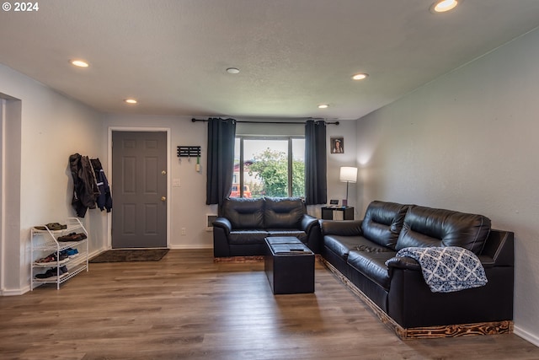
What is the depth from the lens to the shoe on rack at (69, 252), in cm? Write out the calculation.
Opposite edges: (63, 254), (77, 249)
Physical span parallel to the image plane: about 19.5 cm
Span in pixels = sqrt((77 - 63)^2 + (254 - 249)^2) = 15 px
Focal length: about 270 px
Distance = focal length * physical span / span in pixels = 270 * 19.5 / 15 = 351.0 cm
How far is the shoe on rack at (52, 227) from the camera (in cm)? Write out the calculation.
Opposite edges: (34, 227), (66, 227)
Physical span parallel to the image plane: about 38.5 cm
Span in pixels = 66 - 34 = 32 px
Distance = focal length * physical span / span in pixels = 270 * 38.5 / 32 = 324.8 cm
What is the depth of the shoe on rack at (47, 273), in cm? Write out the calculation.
Opposite edges: (35, 277), (57, 271)
Physical span parallel to the image plane: about 26.6 cm
Span in pixels = sqrt((57 - 35)^2 + (277 - 271)^2) = 23 px
Distance = focal length * physical span / span in pixels = 270 * 26.6 / 23 = 312.3 cm
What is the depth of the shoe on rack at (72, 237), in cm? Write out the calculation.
Opposite edges: (57, 238), (87, 236)
Physical span parallel to the image plane: about 37.1 cm
Span in pixels = sqrt((87 - 57)^2 + (238 - 236)^2) = 30 px
Distance = focal length * physical span / span in pixels = 270 * 37.1 / 30 = 333.9 cm
